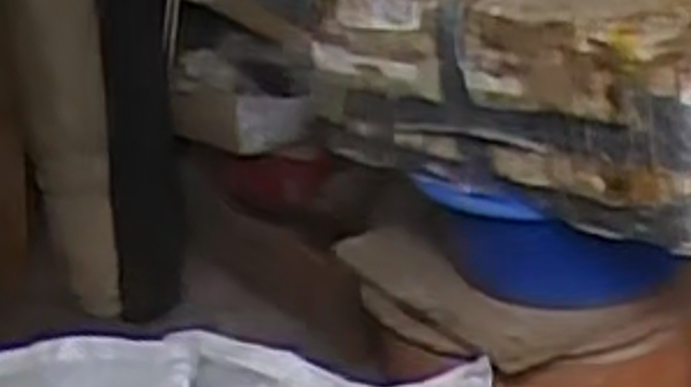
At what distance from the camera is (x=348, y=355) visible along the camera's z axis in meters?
2.62

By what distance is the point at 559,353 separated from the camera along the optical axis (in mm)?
1552

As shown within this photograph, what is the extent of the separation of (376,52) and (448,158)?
0.511 ft

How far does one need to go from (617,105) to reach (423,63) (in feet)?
0.96

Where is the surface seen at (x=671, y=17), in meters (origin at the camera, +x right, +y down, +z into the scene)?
(0.327, -0.177, 1.310)

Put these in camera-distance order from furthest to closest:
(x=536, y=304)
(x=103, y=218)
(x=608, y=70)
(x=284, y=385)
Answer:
(x=103, y=218) → (x=536, y=304) → (x=608, y=70) → (x=284, y=385)

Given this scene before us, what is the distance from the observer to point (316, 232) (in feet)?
7.94

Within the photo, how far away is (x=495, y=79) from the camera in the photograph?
142.9 cm

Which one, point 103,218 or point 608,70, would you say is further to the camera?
point 103,218

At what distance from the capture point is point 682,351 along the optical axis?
1.62 metres

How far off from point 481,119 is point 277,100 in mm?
1025

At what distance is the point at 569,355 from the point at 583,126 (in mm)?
347

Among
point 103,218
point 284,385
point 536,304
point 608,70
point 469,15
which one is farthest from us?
point 103,218

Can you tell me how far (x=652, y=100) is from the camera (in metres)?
1.27

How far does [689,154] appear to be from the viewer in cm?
126.2

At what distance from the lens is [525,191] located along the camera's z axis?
1.46 metres

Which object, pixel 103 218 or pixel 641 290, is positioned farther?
pixel 103 218

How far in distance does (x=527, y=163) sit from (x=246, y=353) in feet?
1.95

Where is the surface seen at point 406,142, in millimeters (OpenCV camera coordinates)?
(74, -61, 1570)

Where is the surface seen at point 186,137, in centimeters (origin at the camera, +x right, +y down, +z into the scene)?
(-32.7, -11.4, 268.6)

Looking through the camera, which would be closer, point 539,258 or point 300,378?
point 300,378

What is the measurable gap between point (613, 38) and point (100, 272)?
1.70m

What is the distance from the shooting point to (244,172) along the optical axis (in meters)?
2.43
